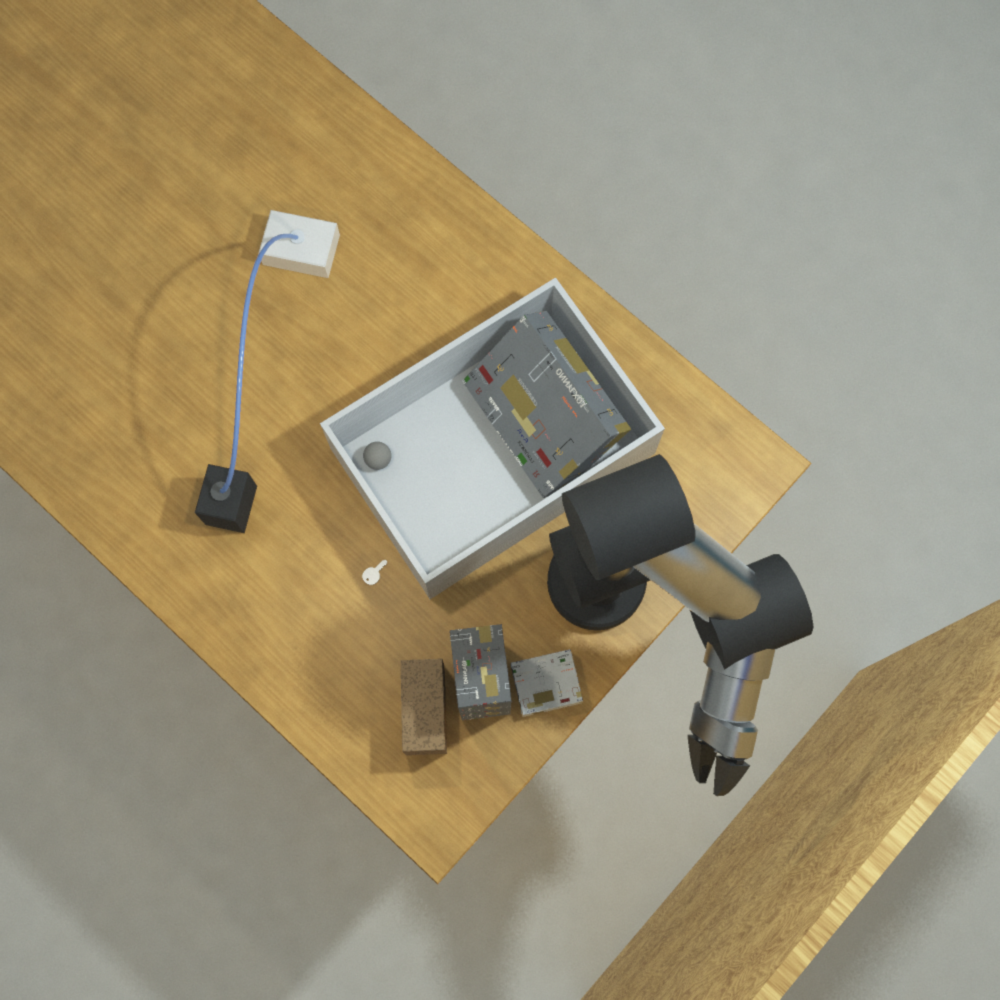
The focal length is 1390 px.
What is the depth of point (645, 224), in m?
2.85
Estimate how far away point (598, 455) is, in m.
1.89
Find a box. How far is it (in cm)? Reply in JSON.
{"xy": [545, 403], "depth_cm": 187.9}
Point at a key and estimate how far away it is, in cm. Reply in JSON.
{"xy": [373, 573], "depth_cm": 192.6}
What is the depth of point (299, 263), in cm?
200.5
